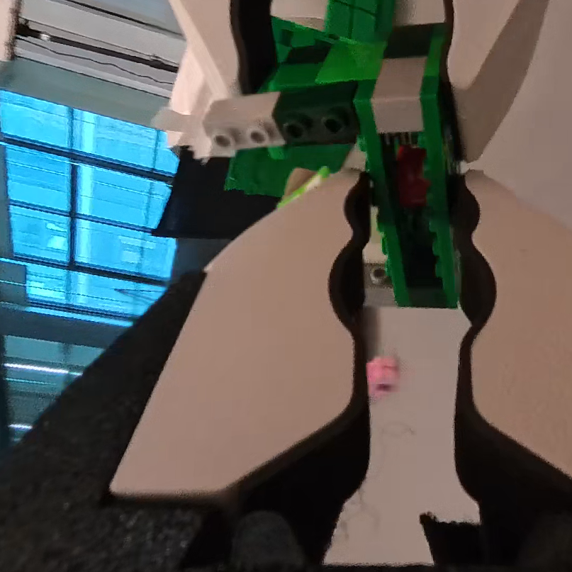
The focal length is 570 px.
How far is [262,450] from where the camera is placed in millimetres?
72

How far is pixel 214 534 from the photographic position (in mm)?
69

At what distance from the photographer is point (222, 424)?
0.248 feet

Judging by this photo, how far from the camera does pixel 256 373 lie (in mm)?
81

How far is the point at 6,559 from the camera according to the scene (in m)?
0.068

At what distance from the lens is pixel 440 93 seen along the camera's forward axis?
10.5 centimetres

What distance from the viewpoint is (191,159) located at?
67.42 inches

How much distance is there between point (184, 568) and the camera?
0.064 m
